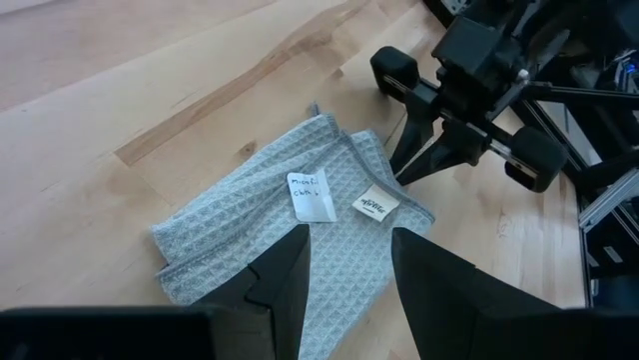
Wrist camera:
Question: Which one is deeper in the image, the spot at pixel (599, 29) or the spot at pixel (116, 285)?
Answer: The spot at pixel (599, 29)

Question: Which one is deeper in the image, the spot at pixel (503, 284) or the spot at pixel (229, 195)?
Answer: The spot at pixel (229, 195)

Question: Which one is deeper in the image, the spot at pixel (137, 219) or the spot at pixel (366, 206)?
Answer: The spot at pixel (366, 206)

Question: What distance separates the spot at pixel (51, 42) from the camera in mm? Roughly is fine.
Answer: 183 millimetres

